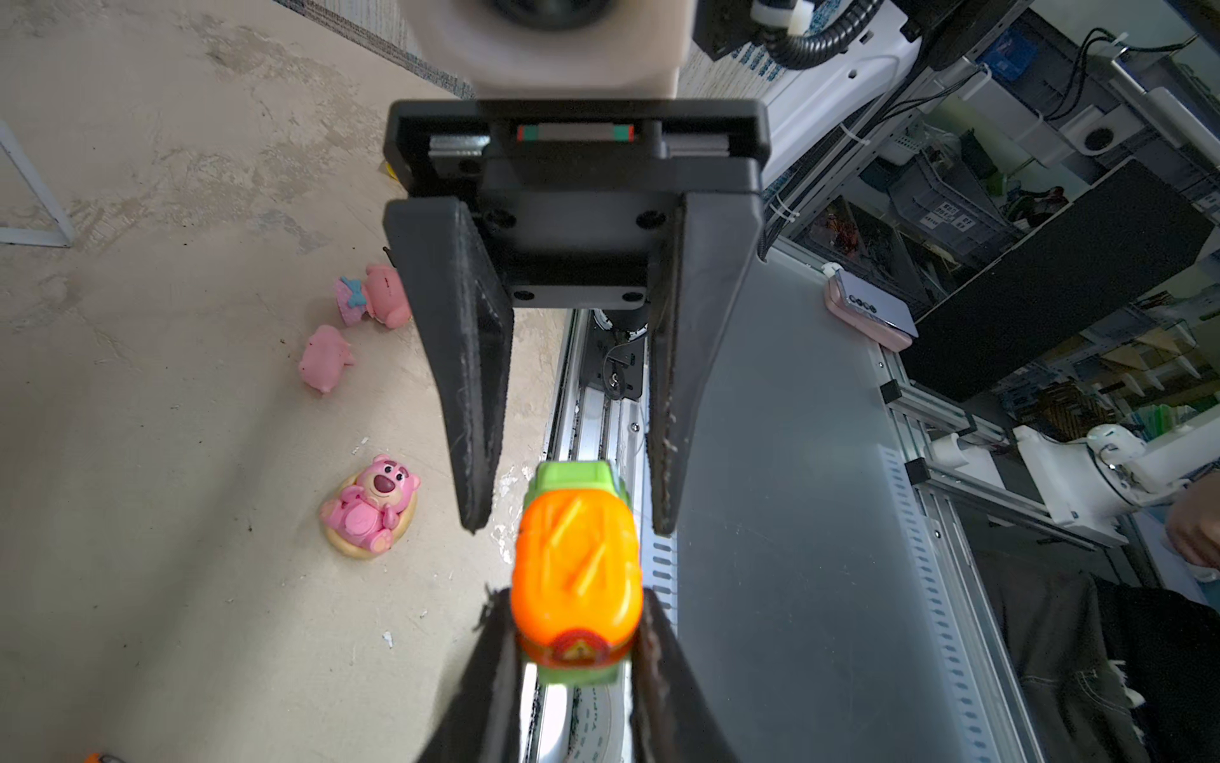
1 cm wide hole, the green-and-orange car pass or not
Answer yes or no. no
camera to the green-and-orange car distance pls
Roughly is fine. about 8 cm
